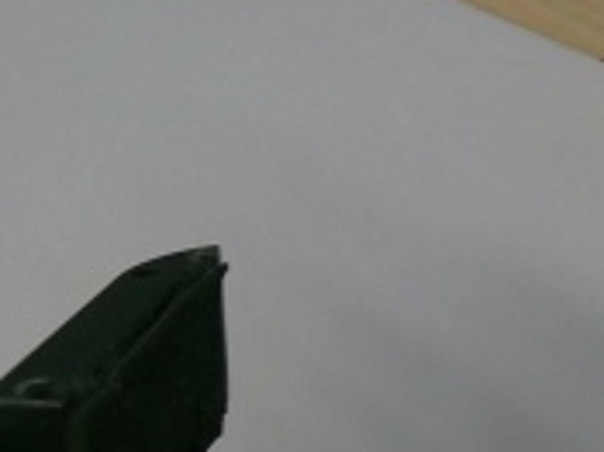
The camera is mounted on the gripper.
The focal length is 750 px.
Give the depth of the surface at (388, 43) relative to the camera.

approximately 283 millimeters

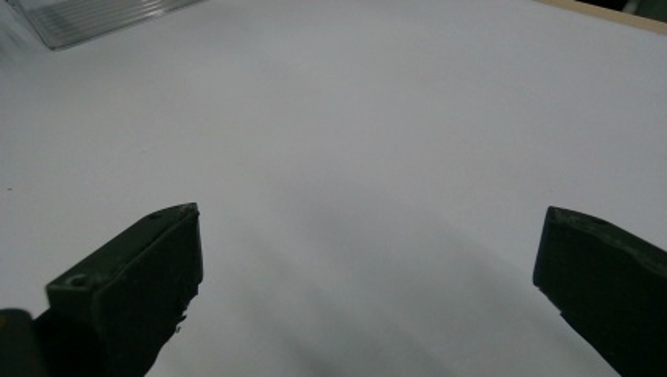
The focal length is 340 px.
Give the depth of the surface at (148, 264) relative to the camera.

approximately 65 millimeters

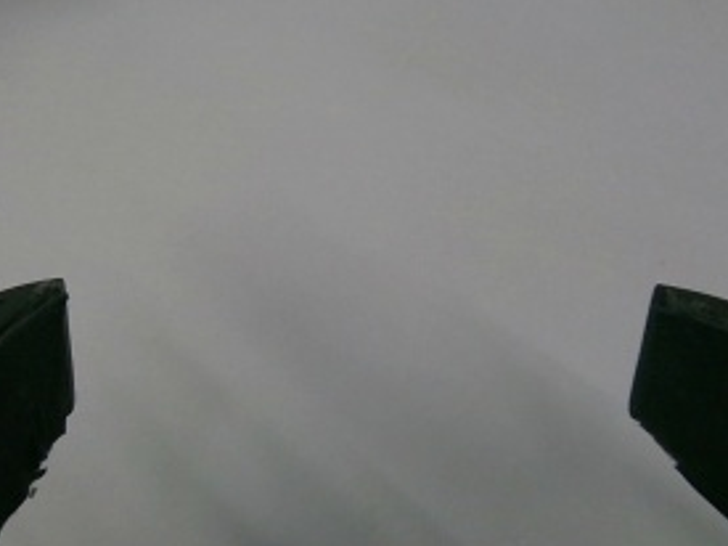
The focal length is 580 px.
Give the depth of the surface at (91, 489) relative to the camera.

approximately 131 millimeters

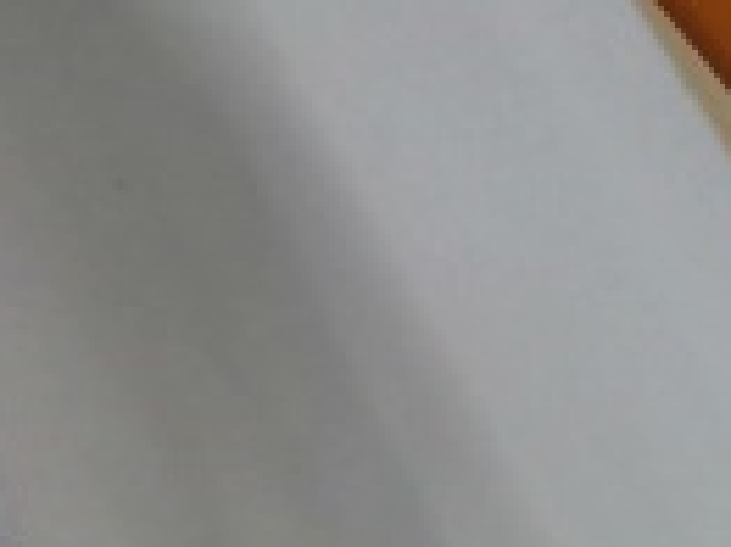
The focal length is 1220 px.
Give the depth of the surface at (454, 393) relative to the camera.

approximately 236 millimeters

